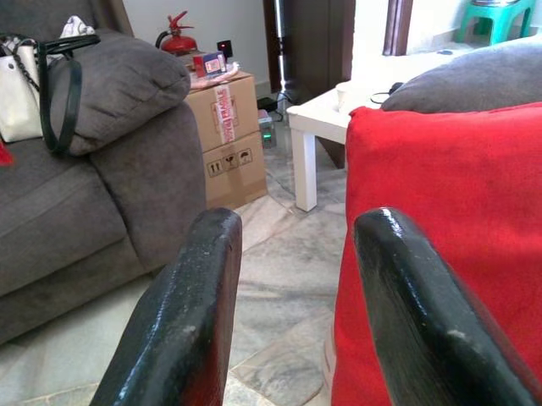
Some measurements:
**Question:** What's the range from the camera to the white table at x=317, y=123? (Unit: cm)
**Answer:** 84.3 cm

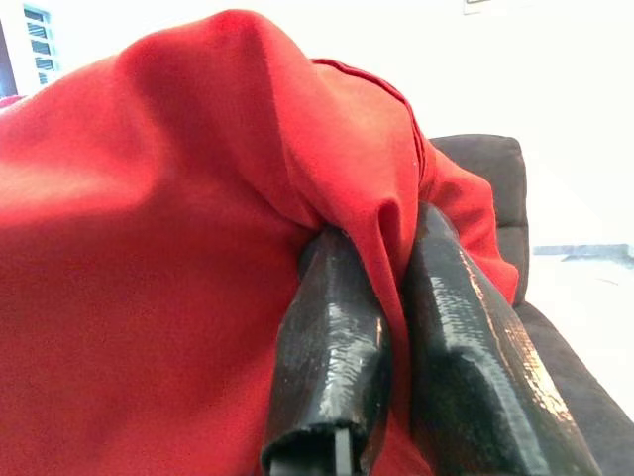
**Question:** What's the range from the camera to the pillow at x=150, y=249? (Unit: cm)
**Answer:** 8.9 cm

